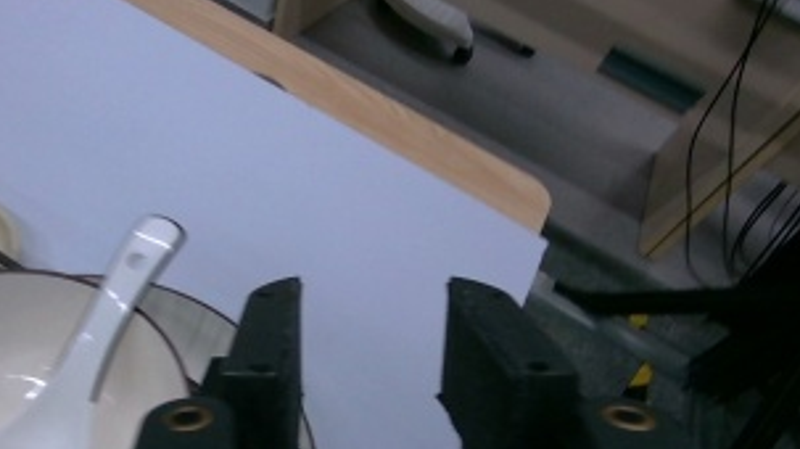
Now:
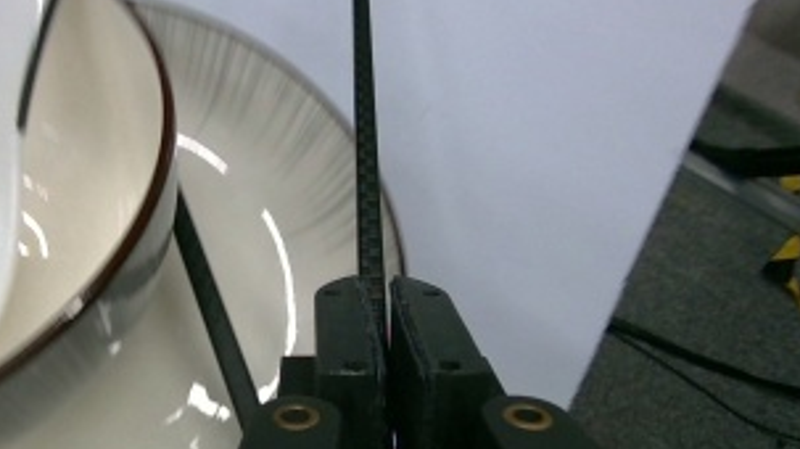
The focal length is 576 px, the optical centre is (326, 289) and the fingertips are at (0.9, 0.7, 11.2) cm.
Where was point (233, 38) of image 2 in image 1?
[206, 307]
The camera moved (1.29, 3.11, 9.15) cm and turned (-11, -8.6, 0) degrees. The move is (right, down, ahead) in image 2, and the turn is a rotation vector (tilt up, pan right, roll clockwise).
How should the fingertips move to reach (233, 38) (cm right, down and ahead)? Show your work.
In image 1: (206, 307)
Lens distortion: small
Without the rotation = (206, 307) rotated by (11, 8.6, 0) degrees = (293, 196)
Parallax in y = 196 - 38 = 158 px
Pixels from centre = 196 - 289 = -93 px
Depth = (focal length * move down - pixels from centre * move ahead) / parallax = (576 * 3.11 - (-93) * 9.15) / 158 = (1791.36 - (-850.95)) / 158 = 2642.31 / 158 = 16.7 cm
Right of the camera = (x - centre x) * depth / focal length = (233 - 326) * 16.7 / 576 = -2.7 cm
Down from the camera = (y - centre y) * depth / focal length = (38 - 289) * 16.7 / 576 = -7.3 cm
From the fingertips = (right, down, depth) - fingertips = (-2.7, -7.3, 16.7) - (0.9, 0.7, 11.2) = (-3.6, -8.0, 5.5) cm
Is that point where the fingertips would close? no
